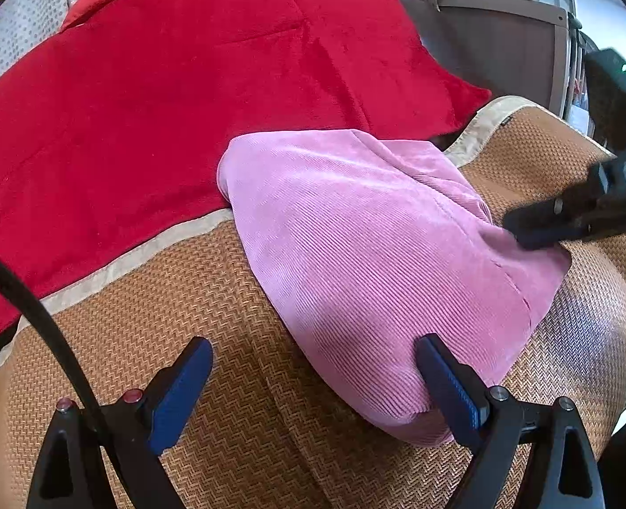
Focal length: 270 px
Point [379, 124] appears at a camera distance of 39 cm.
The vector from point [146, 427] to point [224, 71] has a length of 43 cm.
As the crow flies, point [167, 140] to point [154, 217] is 11 cm.
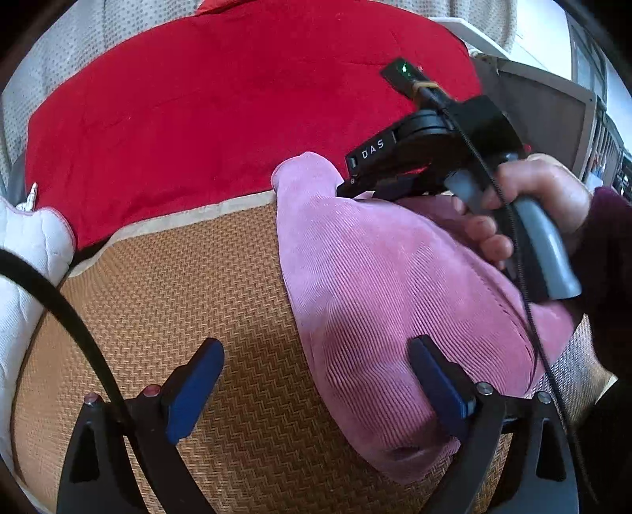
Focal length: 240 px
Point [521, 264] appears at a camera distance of 11 cm.
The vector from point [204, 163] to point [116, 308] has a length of 27 cm.
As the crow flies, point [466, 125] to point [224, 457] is 26 cm.
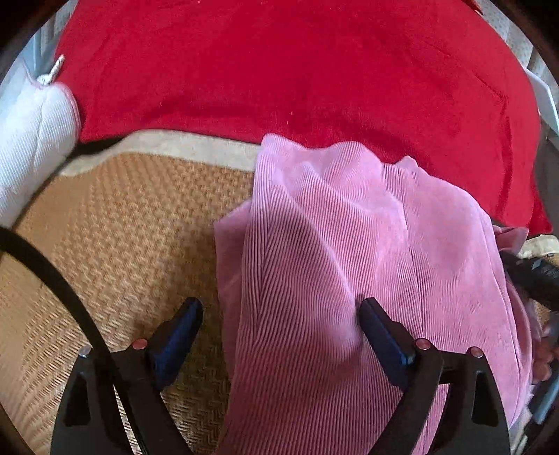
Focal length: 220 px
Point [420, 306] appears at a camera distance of 12 cm.
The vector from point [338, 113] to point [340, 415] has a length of 30 cm.
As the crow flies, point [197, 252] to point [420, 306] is 16 cm.
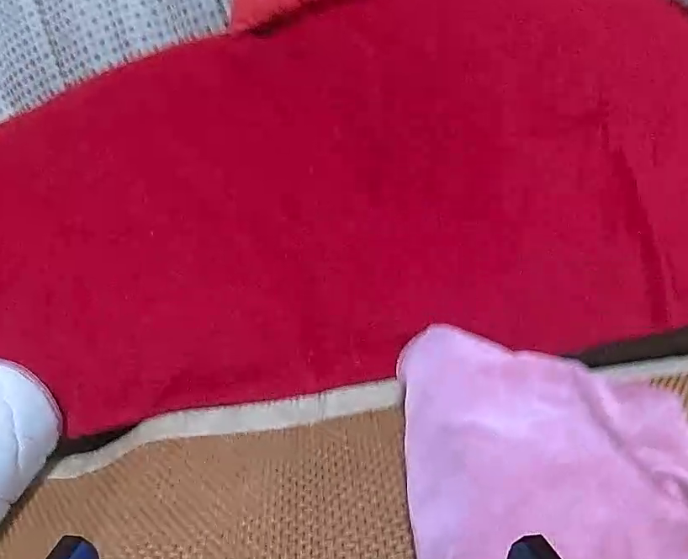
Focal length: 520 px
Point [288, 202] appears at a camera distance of 62 cm.
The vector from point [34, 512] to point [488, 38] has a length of 79 cm.
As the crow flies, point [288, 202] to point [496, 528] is 46 cm.
